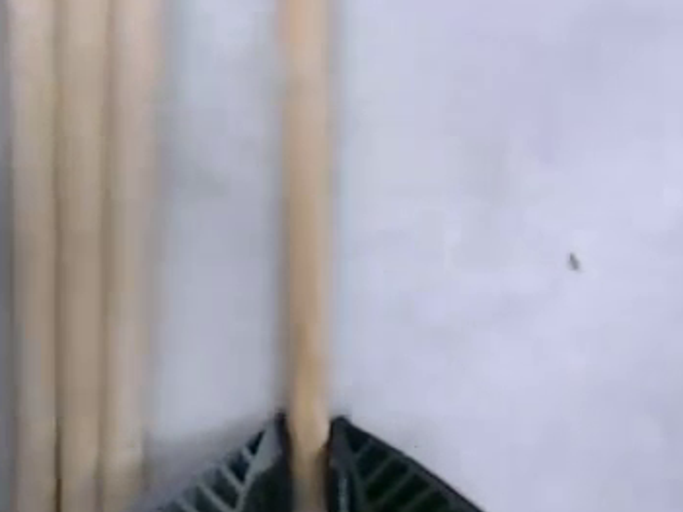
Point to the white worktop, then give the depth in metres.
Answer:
(664,117), 0.102 metres

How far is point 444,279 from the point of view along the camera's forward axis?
113mm

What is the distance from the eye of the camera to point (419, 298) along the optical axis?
11.4 centimetres

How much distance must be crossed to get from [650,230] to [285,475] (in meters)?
0.058

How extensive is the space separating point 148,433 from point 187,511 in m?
0.027

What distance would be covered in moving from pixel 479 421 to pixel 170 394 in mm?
44

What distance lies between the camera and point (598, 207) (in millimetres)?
107

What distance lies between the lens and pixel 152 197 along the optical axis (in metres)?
0.112

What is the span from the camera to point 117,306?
116mm

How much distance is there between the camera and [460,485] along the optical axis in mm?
125

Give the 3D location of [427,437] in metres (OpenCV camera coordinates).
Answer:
(0.012, 0.025, 0.122)

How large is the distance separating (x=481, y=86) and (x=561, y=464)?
5.5cm

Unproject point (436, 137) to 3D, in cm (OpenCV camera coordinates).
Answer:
(1.1, -1.4, 10.5)

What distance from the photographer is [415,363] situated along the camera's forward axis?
0.118 meters

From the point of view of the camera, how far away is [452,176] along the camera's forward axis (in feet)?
0.352
